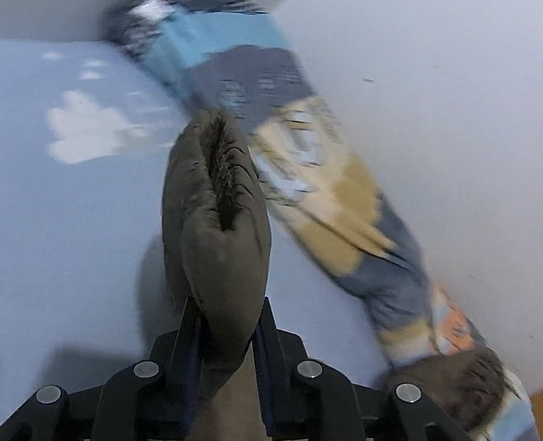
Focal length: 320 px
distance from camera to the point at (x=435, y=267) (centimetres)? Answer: 99.4 cm.
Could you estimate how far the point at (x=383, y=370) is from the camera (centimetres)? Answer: 56.3 cm.
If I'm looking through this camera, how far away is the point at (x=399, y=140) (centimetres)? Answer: 90.8 cm.
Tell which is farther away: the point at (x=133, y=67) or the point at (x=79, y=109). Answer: The point at (x=133, y=67).
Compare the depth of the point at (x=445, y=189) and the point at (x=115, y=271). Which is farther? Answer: The point at (x=445, y=189).
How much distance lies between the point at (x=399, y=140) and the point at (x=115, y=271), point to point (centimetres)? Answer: 88.0 cm.
